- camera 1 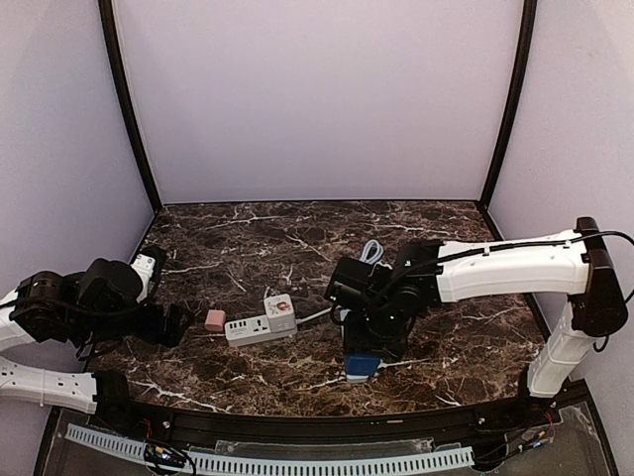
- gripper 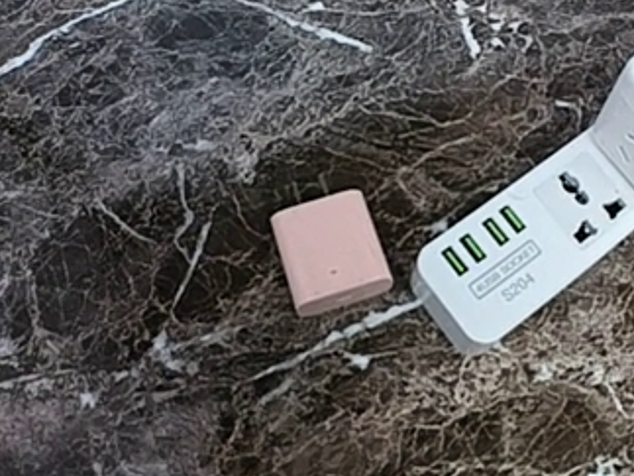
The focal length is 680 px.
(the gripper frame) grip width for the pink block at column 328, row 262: 0.041 meters.
